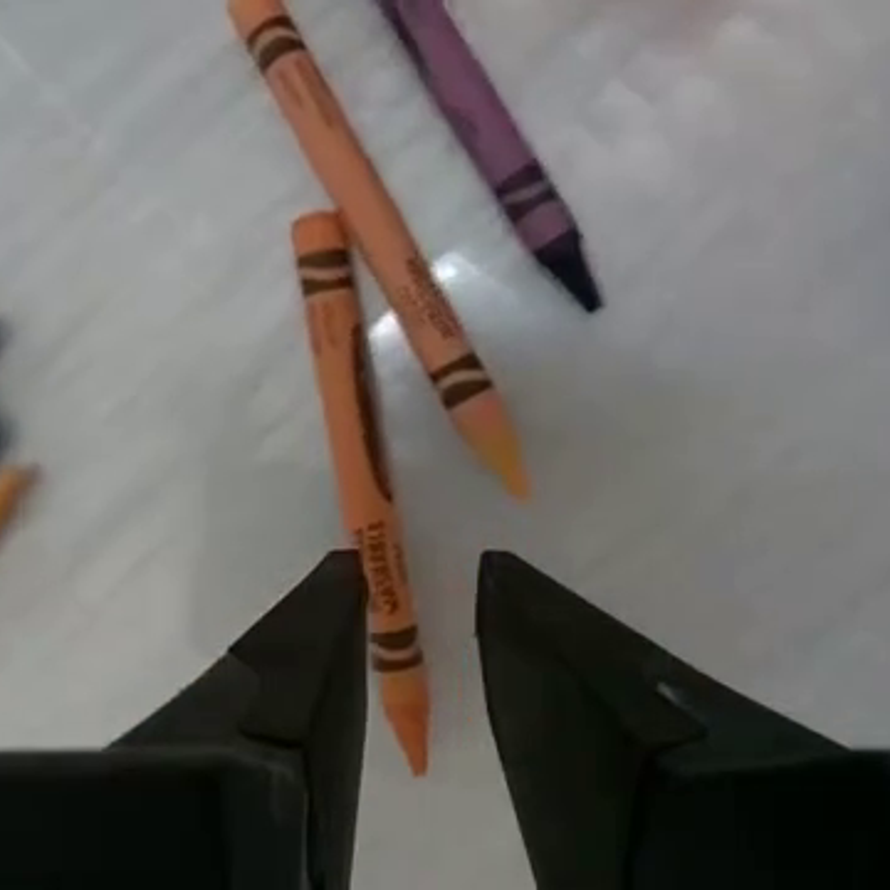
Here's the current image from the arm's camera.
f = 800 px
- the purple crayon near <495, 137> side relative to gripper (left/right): right
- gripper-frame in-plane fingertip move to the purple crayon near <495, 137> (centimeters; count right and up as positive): [1.2, 5.9]
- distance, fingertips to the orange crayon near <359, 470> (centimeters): 2.2
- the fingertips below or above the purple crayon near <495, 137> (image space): below
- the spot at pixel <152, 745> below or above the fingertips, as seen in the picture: below
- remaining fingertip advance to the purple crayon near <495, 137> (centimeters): 3.3
